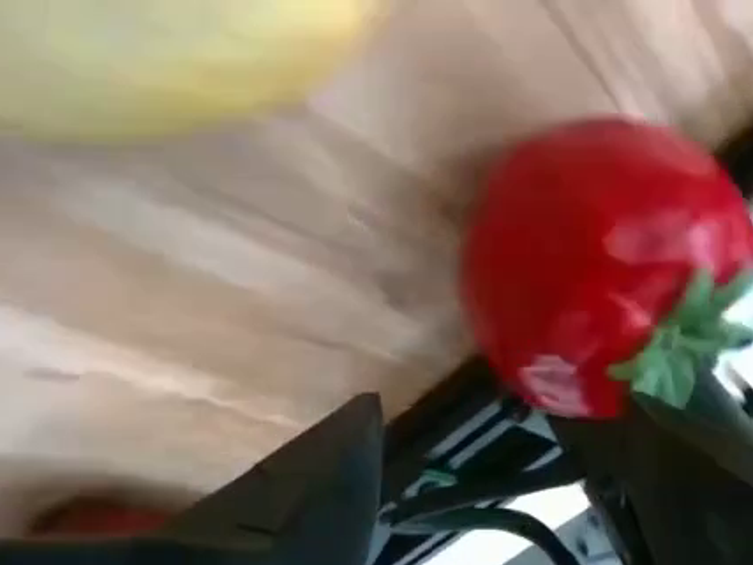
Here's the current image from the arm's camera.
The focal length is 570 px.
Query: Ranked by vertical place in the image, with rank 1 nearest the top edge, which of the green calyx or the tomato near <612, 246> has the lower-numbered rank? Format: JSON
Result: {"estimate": "the tomato"}
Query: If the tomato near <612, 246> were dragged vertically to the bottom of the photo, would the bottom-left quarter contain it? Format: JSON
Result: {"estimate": "no"}
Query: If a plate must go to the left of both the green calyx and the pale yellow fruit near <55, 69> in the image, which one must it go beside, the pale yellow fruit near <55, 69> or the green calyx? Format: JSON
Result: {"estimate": "the pale yellow fruit"}
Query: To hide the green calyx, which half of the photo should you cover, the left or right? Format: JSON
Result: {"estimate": "right"}
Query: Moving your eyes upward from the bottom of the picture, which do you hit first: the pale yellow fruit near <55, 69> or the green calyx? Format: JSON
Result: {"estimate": "the green calyx"}
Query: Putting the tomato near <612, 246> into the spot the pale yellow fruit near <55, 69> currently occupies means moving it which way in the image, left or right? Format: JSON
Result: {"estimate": "left"}
